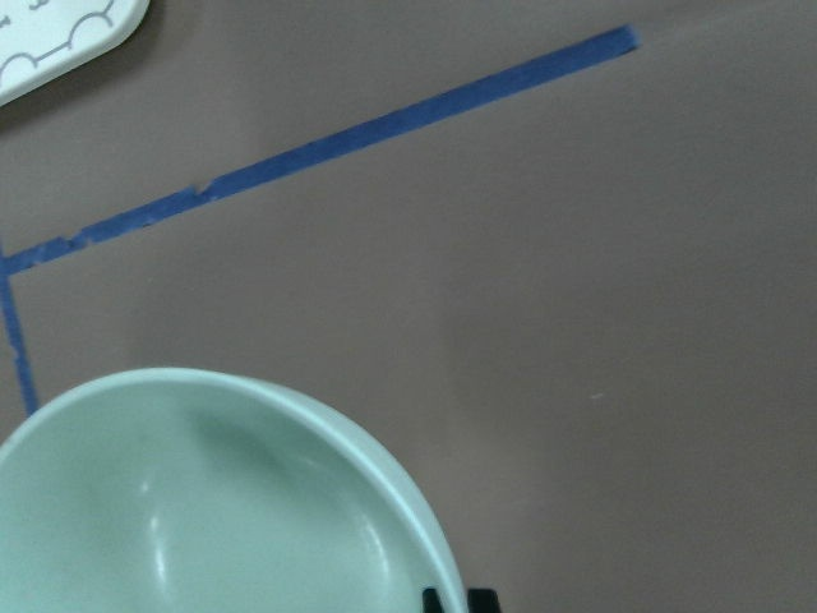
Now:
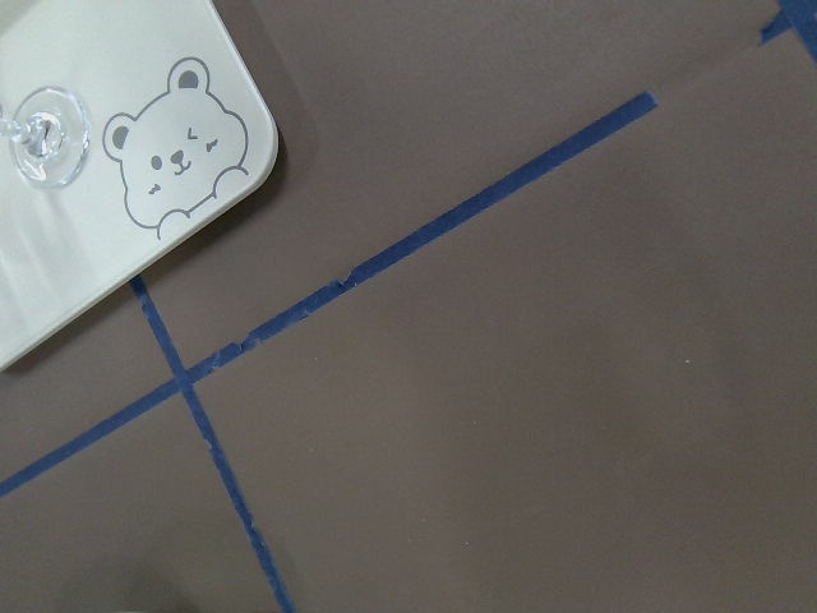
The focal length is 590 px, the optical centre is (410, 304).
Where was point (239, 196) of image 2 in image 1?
[90, 52]
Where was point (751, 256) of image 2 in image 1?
[703, 277]
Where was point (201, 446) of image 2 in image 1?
[6, 352]
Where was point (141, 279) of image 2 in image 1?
out of view
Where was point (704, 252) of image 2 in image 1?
[645, 258]
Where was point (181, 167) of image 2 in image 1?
[38, 2]
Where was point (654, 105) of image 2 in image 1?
[634, 46]
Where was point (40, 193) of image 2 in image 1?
out of view
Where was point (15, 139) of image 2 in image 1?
out of view
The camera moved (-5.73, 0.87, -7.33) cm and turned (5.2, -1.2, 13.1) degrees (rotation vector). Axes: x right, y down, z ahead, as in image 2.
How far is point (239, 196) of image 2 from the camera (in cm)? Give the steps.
Match in image 1: (90, 52)
Lens distortion: small
Without the rotation = (90, 52) rotated by (-5.2, 1.2, -13.1) degrees = (74, 189)
Parallax in x = 74 - 239 = -165 px
Pixels from centre = 74 - 410 = -336 px
Depth = (focal length * move right - pixels from centre * move ahead) / parallax = (590 * (-5.73) - (-336) * (-7.33)) / (-165) = (-3380.7 - 2462.88) / (-165) = -5843.58 / (-165) = 35.4 cm
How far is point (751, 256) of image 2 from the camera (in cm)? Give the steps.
Match in image 1: (703, 277)
Lens distortion: small
Without the rotation = (703, 277) rotated by (-5.2, 1.2, -13.1) degrees = (709, 263)
Parallax in x = 709 - 751 = -42 px
Pixels from centre = 709 - 410 = 299 px
Depth = (focal length * move right - pixels from centre * move ahead) / parallax = (590 * (-5.73) - 299 * (-7.33)) / (-42) = (-3380.7 - (-2191.67)) / (-42) = -1189.03 / (-42) = 28.3 cm
